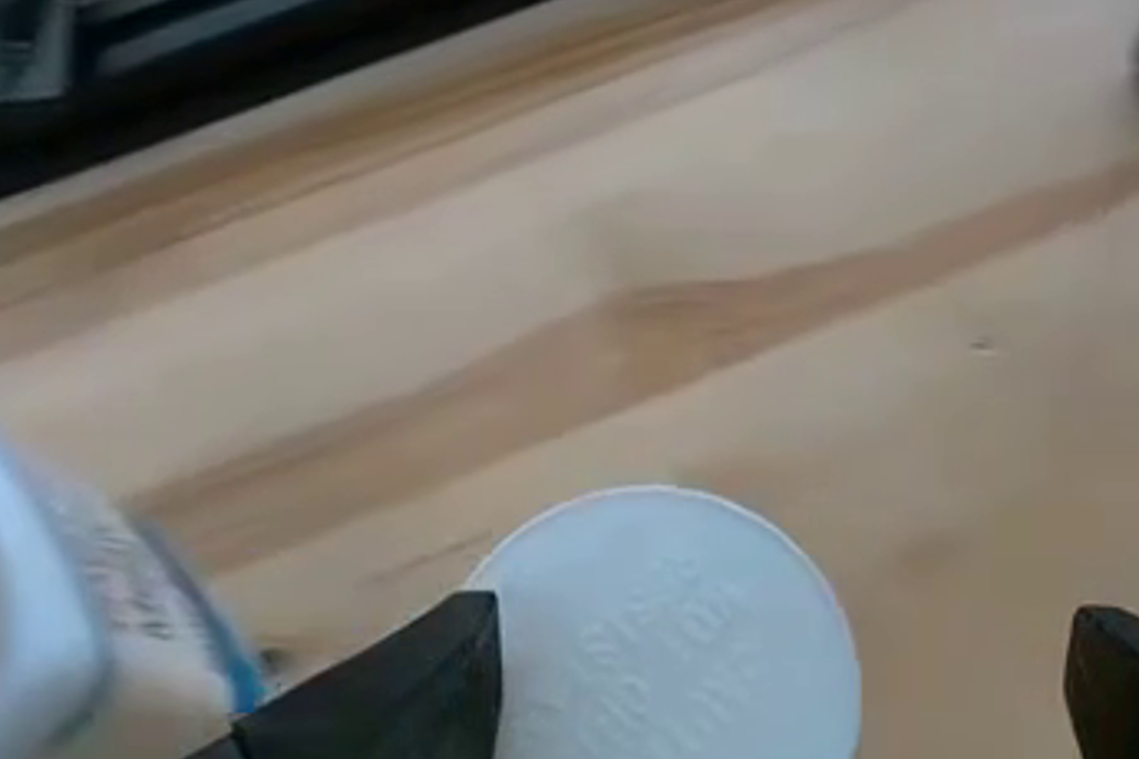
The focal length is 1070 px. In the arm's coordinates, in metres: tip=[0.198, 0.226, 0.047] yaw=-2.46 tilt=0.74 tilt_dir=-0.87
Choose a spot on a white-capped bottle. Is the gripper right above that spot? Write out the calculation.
White-capped bottle: at (11, 628)
Going straight down, the gripper lands at: (808, 657)
Offset right in the picture ~ -0.081 m
Offset up in the picture ~ 0.003 m
Picture right, in the arm's axes = (cos(yaw), sin(yaw)) = (cos(-2.46), sin(-2.46)) = (-0.777, -0.630)
Picture up, in the arm's axes = (-sin(yaw), cos(yaw)) = (0.630, -0.777)
Move = offset right * picture right + offset up * picture up = -0.081 * (-0.777, -0.630) + 0.003 * (0.630, -0.777) = (0.065, 0.049) m
Goal = tip + move = (0.198, 0.226) + (0.065, 0.049) = (0.263, 0.275) m
Distance to move = sqrt(0.065**2 + 0.049**2) = 0.081 m
Lined up (within 0.02 m)? 0.081 >= 0.02, so no
